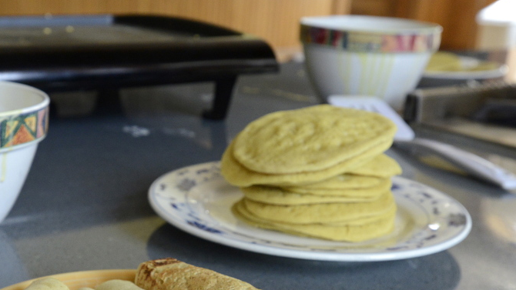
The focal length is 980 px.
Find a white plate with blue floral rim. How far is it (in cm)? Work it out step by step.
Position in the image: (219, 225)
Opposite edges: (150, 204), (467, 234)
Size in the image = √((467 - 150)² + (234 - 204)²) = 318 px
Actual size ≈ 24.3 cm
Distance from the camera = focal length · actual size / size in the image = 980 · 24.3 / 318 = 74.9 cm
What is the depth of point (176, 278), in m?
0.60
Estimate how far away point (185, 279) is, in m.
0.60
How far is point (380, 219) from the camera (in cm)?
74.7
